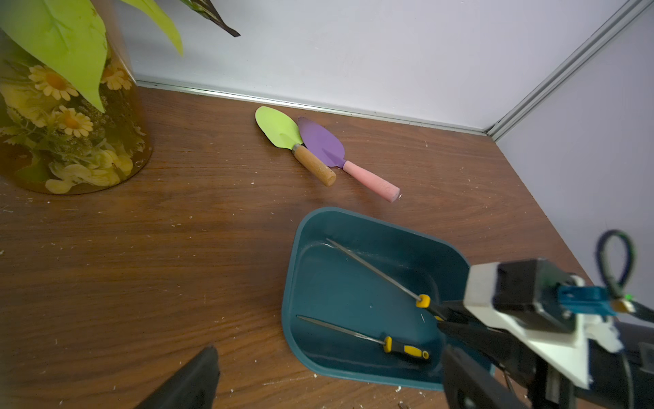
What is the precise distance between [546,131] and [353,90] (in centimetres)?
52.2

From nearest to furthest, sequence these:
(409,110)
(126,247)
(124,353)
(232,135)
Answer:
(124,353), (126,247), (232,135), (409,110)

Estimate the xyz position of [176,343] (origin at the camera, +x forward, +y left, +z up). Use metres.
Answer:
(0.223, 0.147, -0.110)

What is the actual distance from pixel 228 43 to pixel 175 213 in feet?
0.870

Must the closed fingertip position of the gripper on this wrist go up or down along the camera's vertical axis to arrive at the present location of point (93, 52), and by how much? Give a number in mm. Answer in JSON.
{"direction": "up", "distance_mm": 140}

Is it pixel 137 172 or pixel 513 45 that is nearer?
pixel 137 172

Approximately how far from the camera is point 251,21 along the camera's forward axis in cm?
34.4

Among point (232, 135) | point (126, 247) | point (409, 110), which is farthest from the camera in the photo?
point (409, 110)

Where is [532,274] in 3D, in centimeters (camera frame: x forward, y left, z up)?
(12.6, -11.3, -2.7)

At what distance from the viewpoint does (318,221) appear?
10.99 inches

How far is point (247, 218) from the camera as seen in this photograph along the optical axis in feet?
1.011

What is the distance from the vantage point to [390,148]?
0.492m

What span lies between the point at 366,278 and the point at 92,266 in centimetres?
30.5

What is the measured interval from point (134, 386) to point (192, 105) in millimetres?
354

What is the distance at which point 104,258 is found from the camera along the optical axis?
23.6cm

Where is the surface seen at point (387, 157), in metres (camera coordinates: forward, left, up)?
(0.473, -0.124, 0.123)

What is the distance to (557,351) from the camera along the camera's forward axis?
0.139 m

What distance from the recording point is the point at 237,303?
257 mm

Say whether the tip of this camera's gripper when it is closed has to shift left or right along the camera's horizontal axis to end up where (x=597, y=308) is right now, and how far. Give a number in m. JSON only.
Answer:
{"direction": "right", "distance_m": 0.130}

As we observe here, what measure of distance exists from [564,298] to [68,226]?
41.4 centimetres

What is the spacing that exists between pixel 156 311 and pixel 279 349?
0.424ft

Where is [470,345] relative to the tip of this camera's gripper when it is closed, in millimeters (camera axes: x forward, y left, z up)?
(113, -130, -54)

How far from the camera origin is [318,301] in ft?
0.934

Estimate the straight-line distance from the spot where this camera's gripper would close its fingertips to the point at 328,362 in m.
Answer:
0.186

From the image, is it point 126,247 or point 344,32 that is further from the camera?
point 344,32

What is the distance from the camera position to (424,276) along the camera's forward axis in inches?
13.71

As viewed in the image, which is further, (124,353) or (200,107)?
(200,107)
